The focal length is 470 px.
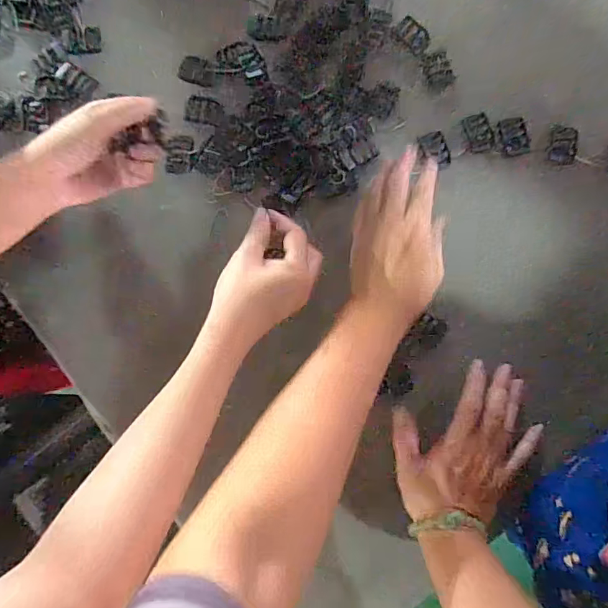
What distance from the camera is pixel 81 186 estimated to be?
404 mm

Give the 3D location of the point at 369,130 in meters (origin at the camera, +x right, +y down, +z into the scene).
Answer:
(0.066, -0.174, 0.473)

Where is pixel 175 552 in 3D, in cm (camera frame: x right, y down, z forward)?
(-7.1, 13.7, 25.9)

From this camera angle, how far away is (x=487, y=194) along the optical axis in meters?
0.47

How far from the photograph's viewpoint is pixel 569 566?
1.036 feet

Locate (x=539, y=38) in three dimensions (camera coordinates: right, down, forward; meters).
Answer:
(0.242, -0.274, 0.487)

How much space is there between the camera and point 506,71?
0.48 metres

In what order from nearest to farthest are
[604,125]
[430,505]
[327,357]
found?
[327,357] → [430,505] → [604,125]

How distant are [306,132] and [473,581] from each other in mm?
413

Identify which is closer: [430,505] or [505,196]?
[430,505]

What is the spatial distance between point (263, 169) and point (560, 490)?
0.38 m

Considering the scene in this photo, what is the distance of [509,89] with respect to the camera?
477 mm

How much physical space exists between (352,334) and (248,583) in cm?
18.2

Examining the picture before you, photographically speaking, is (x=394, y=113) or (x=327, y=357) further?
(x=394, y=113)

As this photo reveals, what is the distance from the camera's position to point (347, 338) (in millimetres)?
363

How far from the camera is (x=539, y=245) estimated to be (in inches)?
18.60

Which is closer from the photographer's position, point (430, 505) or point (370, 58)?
point (430, 505)

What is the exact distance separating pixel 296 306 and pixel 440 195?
19.6 cm

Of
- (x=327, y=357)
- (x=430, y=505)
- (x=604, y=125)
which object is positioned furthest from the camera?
(x=604, y=125)

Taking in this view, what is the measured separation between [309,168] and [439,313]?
19.1cm

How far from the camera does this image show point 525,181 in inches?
18.43

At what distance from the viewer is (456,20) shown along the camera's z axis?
48.4 cm

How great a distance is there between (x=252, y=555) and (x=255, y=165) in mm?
350
